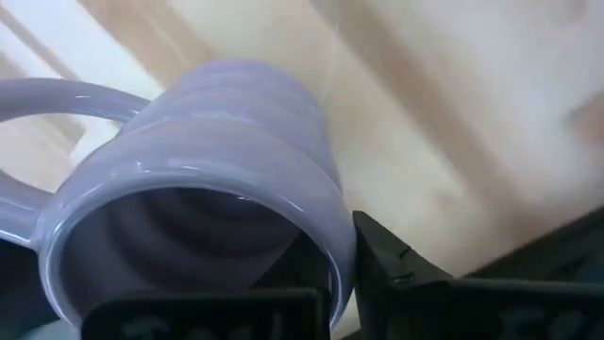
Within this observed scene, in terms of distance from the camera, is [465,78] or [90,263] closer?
[90,263]

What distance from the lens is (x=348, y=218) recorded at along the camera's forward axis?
0.285 ft

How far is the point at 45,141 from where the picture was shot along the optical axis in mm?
199

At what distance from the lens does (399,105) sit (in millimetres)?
159

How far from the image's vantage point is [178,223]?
127mm

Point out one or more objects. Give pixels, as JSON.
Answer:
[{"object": "handle", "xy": [28, 94]}]

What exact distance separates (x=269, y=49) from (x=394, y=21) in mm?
63

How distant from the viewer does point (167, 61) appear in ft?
0.549

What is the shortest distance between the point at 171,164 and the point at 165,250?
0.219 ft

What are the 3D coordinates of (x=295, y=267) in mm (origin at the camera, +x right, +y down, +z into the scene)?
(-2, 21, 67)

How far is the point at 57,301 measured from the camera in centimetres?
8.5

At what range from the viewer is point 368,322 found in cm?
7.9

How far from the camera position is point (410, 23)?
14.4cm

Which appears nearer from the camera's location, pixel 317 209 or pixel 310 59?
pixel 317 209

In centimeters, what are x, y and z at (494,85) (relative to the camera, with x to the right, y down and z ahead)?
(9.4, -4.2, 14.9)

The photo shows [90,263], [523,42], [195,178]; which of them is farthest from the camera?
[523,42]

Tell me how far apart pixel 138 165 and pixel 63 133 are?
0.573ft

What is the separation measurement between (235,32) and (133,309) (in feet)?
0.491
